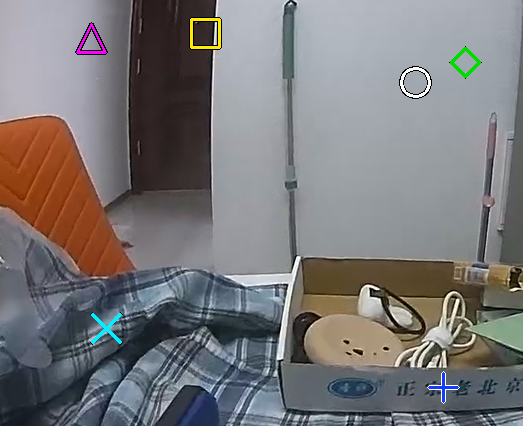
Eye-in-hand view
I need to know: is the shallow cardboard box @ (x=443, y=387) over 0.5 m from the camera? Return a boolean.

false

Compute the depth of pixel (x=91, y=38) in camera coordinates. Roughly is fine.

3.3 m

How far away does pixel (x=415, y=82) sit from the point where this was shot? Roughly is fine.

1.4 m

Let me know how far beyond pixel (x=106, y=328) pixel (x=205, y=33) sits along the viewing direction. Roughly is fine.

3.5 m

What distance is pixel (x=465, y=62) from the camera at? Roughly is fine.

1.4 m

